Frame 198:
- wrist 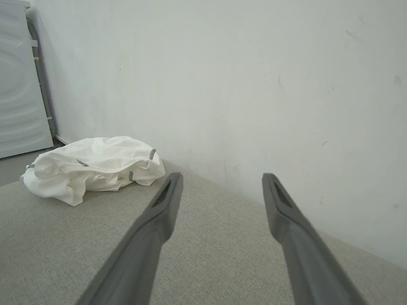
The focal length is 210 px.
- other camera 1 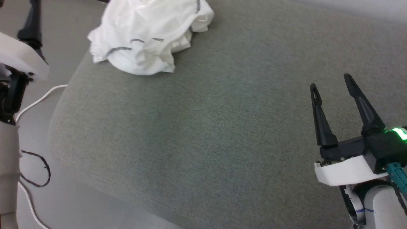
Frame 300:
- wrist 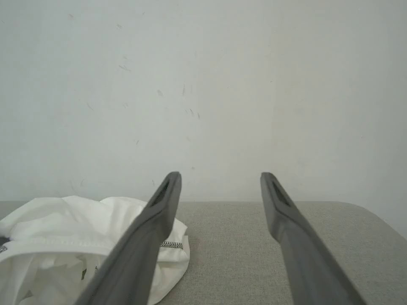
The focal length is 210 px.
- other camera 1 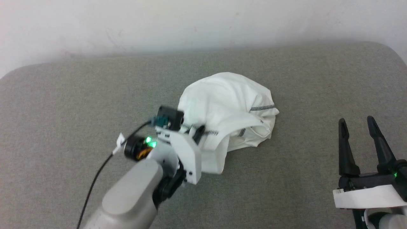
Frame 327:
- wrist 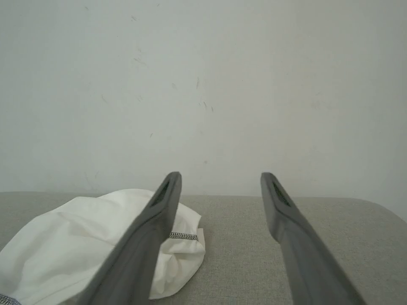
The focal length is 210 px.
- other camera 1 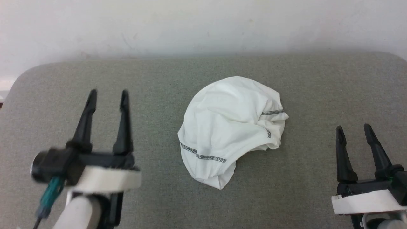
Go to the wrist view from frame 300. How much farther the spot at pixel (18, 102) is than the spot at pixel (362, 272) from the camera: thirteen inches.
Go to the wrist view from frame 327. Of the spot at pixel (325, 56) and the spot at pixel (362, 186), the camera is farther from the spot at pixel (362, 186).
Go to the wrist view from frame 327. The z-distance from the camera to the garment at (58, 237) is ten inches.
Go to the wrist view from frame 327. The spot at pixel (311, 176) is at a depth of twenty-two inches.
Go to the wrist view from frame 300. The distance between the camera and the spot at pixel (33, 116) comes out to twenty-four inches.
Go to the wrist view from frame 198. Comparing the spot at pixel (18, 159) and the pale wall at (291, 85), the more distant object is the spot at pixel (18, 159).
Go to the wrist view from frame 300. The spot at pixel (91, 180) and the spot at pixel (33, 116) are ten inches apart.
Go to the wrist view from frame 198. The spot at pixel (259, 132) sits nineteen inches from the camera.
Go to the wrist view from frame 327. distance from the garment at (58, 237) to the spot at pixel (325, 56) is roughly twenty-three inches
